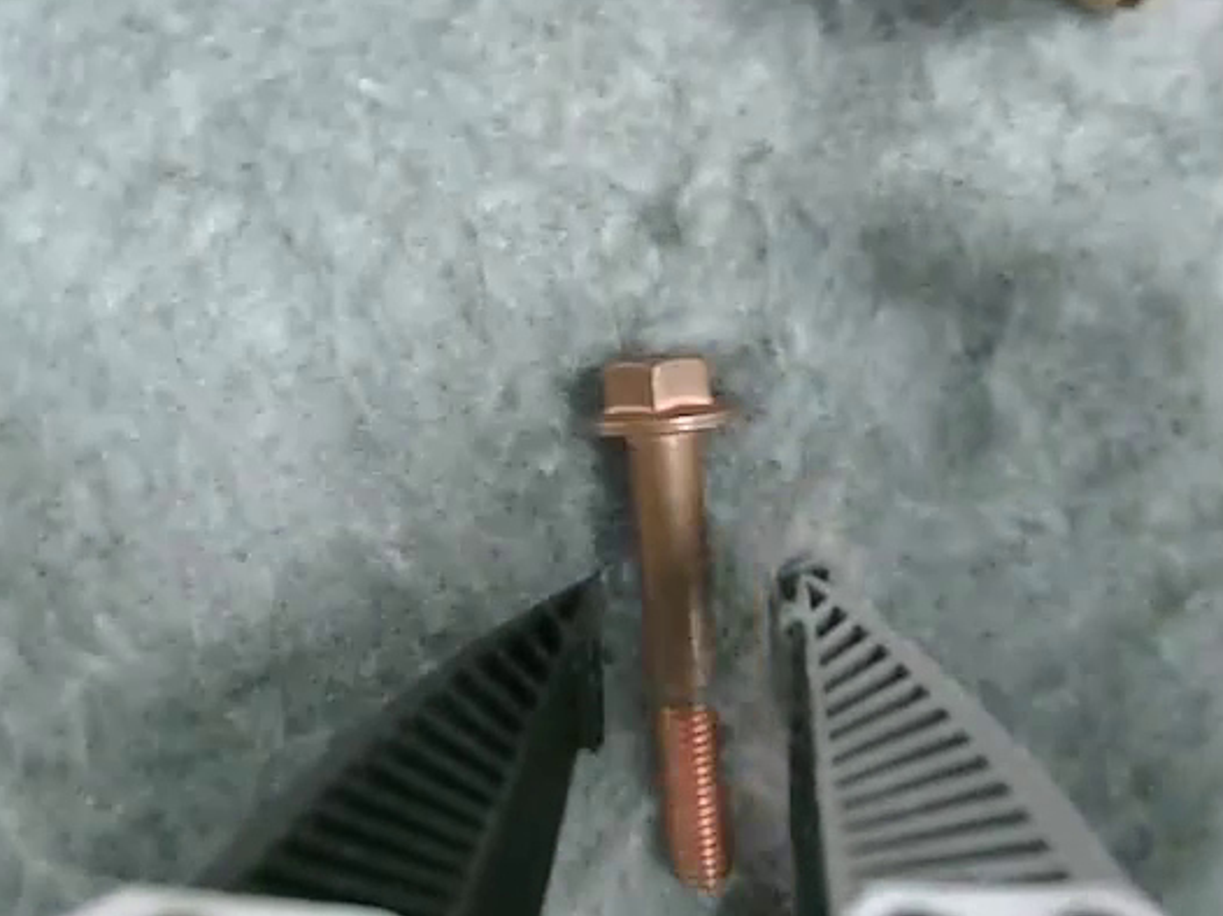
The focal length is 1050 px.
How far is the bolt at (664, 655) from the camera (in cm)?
14.7
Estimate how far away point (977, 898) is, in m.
0.077
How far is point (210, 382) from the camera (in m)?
0.151
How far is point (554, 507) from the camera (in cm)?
14.5
